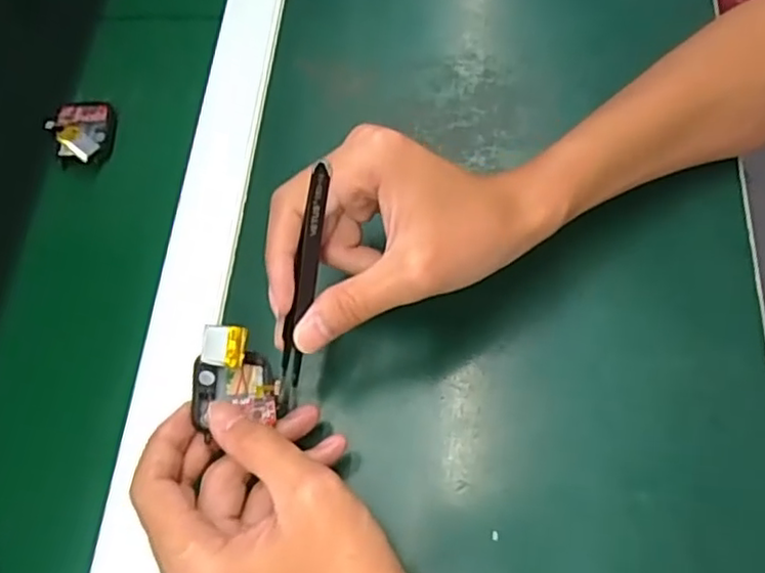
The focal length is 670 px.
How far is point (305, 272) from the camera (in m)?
0.300
